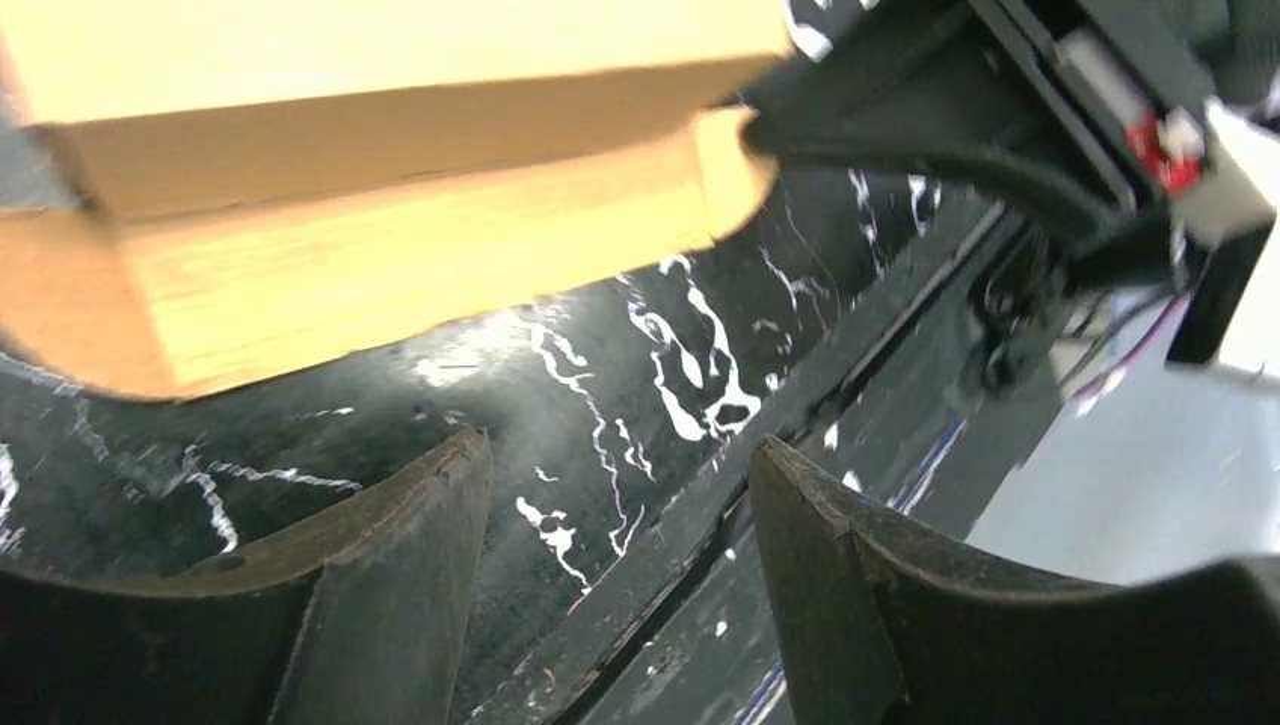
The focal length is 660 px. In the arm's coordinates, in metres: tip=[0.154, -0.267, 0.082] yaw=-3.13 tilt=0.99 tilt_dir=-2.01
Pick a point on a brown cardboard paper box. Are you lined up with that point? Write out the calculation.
Brown cardboard paper box: pixel (370, 166)
Where the gripper would land if it went straight down: (498, 419)
Gap right in the image: about -0.043 m
Gap up in the image: about 0.068 m
Image right, in the arm's axes = (cos(yaw), sin(yaw)) = (cos(-3.13), sin(-3.13)) = (-1.000, -0.012)
Image up, in the arm's axes = (-sin(yaw), cos(yaw)) = (0.012, -1.000)
Move = gap right * image right + gap up * image up = -0.043 * (-1.000, -0.012) + 0.068 * (0.012, -1.000) = (0.044, -0.067) m
New position = tip + move = (0.154, -0.267) + (0.044, -0.067) = (0.198, -0.334) m
Distance to move = sqrt(0.044^2 + (-0.067)^2) = 0.080 m
Lined up (within 0.02 m)? 0.080 >= 0.02, so no
